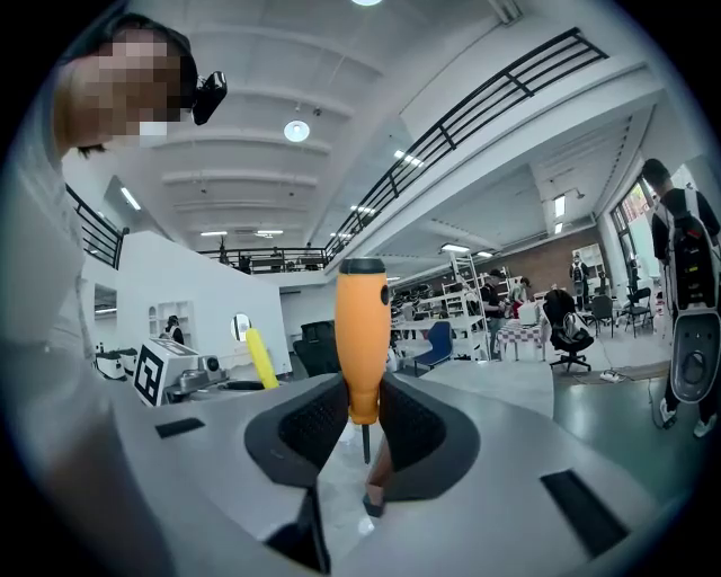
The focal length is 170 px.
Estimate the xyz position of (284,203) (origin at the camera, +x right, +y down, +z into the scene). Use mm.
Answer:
(-3178, -3491, 6056)

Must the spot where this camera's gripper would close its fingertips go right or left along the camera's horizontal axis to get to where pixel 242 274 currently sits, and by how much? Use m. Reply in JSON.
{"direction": "left", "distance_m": 2.677}

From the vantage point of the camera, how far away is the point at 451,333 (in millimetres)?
2004

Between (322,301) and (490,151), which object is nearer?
(490,151)

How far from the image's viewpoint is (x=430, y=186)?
2.098 m

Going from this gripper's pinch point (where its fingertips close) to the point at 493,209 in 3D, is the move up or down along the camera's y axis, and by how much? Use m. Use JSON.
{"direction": "up", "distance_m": 1.702}

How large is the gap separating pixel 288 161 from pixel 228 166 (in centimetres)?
199.7

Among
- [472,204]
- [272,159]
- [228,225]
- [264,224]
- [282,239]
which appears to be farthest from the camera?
[282,239]

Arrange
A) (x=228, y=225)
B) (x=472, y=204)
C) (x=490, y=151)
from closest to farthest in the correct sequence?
(x=490, y=151) → (x=472, y=204) → (x=228, y=225)

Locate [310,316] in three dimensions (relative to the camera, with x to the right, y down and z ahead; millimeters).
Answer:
(-1853, 903, 5746)

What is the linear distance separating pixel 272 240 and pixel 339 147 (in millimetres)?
5617

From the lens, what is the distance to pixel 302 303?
5.684m

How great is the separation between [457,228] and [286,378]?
5.251 m

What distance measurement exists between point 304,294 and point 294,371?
107.57 inches

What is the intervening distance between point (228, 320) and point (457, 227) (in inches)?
215.58

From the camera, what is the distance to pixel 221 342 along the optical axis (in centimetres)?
281.3

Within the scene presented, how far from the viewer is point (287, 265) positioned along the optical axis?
545.2 cm

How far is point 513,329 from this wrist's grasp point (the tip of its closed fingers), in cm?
291.8

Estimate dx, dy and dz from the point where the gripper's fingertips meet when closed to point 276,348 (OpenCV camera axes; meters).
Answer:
(-1.923, 1.247, 3.327)

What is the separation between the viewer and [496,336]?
2159mm

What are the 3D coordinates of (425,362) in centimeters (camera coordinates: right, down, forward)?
(77.5, 90.8, 198.4)

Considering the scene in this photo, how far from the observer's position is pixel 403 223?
2682 mm

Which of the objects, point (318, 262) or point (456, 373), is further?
point (318, 262)

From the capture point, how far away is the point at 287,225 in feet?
24.783

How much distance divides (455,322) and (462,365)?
5.179ft

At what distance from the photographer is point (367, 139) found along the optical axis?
3.230 metres

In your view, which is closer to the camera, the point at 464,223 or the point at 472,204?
the point at 472,204
